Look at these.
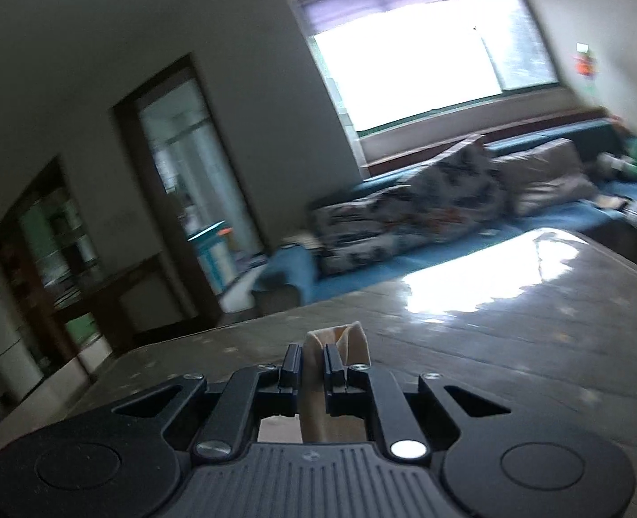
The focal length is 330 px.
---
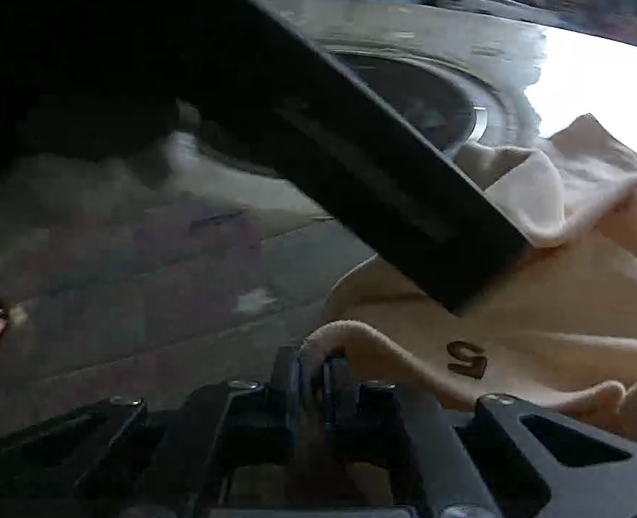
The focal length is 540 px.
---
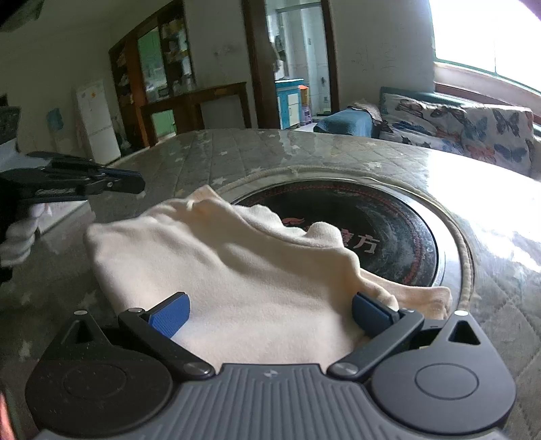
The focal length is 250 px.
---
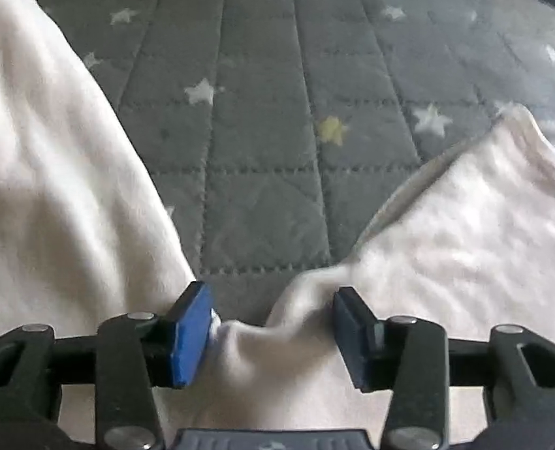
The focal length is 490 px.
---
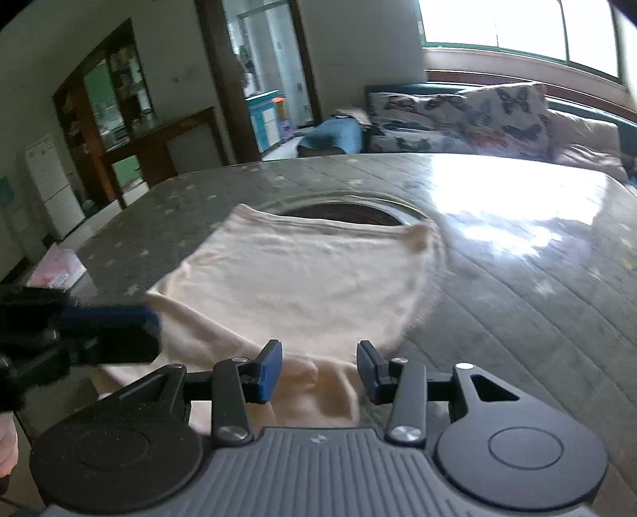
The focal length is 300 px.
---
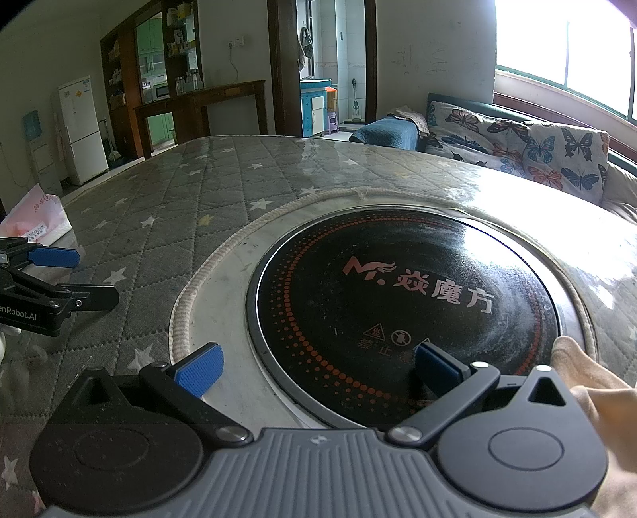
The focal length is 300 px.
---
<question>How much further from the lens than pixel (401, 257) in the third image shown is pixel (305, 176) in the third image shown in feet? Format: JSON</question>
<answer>{"value_ft": 0.5}</answer>
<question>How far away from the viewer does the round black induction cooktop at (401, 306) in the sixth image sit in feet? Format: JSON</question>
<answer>{"value_ft": 0.6}</answer>
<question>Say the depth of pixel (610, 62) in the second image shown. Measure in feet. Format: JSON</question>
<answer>{"value_ft": 1.7}</answer>
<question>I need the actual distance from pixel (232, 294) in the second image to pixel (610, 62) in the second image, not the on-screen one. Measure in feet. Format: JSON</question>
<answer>{"value_ft": 1.7}</answer>
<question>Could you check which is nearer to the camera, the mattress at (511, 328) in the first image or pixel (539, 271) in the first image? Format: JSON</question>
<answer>{"value": "mattress at (511, 328) in the first image"}</answer>
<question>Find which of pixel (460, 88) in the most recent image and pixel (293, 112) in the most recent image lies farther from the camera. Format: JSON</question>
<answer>{"value": "pixel (293, 112) in the most recent image"}</answer>
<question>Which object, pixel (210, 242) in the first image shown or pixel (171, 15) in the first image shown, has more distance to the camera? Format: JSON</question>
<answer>{"value": "pixel (210, 242) in the first image shown"}</answer>
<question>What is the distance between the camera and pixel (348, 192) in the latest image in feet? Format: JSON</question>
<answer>{"value_ft": 1.1}</answer>
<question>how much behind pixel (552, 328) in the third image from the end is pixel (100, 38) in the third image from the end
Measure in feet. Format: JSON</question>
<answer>{"value_ft": 0.4}</answer>
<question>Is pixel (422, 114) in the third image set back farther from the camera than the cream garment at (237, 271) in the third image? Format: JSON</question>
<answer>{"value": true}</answer>
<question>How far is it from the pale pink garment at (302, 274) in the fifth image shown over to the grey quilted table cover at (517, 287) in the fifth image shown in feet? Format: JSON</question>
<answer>{"value_ft": 0.7}</answer>
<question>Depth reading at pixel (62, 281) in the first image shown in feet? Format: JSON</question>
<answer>{"value_ft": 12.5}</answer>
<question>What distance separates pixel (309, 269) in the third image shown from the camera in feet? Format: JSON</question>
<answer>{"value_ft": 0.6}</answer>
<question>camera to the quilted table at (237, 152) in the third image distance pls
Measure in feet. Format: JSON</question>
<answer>{"value_ft": 1.6}</answer>
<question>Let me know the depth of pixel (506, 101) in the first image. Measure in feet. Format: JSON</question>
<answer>{"value_ft": 7.1}</answer>
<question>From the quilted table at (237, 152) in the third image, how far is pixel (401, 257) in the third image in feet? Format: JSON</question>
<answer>{"value_ft": 1.3}</answer>
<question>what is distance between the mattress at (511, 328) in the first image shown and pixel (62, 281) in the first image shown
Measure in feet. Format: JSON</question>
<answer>{"value_ft": 17.2}</answer>
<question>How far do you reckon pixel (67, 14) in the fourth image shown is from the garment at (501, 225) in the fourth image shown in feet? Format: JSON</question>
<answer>{"value_ft": 1.1}</answer>
